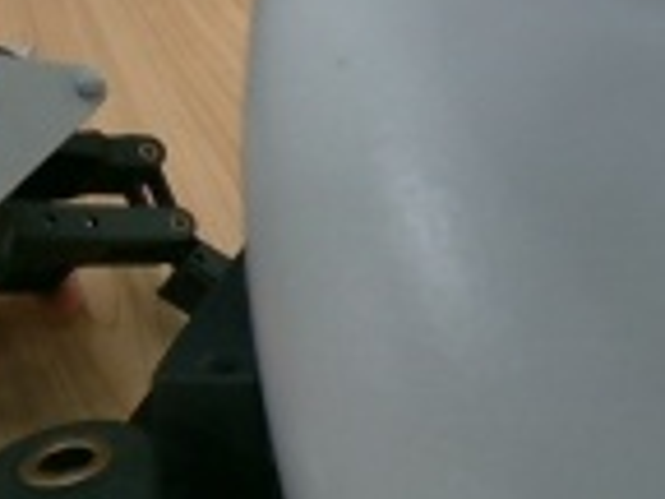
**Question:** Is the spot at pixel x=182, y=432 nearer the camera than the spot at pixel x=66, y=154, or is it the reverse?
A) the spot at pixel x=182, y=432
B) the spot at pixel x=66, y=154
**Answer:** A

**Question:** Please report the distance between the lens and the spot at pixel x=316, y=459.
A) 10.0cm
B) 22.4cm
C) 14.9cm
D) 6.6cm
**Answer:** D

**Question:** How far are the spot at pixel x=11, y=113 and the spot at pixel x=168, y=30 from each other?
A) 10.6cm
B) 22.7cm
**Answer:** B

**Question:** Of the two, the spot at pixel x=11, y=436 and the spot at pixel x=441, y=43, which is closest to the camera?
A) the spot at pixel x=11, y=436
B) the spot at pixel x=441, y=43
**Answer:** B

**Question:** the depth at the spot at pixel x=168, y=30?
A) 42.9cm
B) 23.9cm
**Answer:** A

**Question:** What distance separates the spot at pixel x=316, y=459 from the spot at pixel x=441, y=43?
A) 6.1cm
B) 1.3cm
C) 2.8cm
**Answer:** C

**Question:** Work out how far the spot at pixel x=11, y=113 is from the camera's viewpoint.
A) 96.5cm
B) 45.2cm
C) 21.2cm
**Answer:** C

